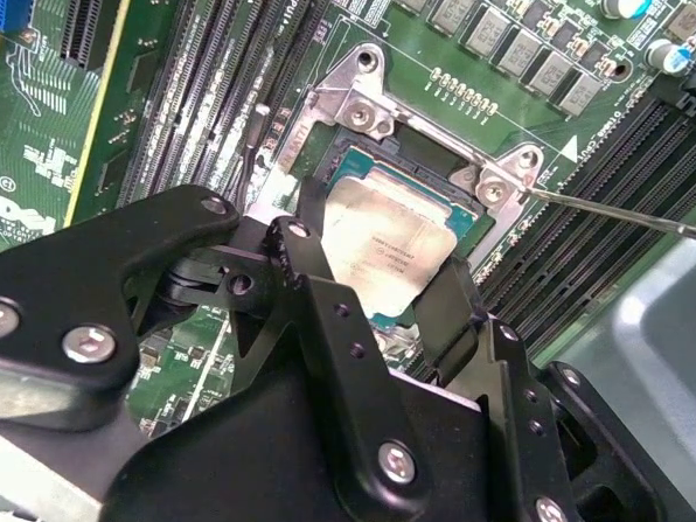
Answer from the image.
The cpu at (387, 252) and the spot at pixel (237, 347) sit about 0.06 meters from each other.
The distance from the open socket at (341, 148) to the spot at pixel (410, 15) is 0.04 meters.
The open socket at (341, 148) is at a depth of 0.14 meters.
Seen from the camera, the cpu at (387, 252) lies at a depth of 0.15 meters.
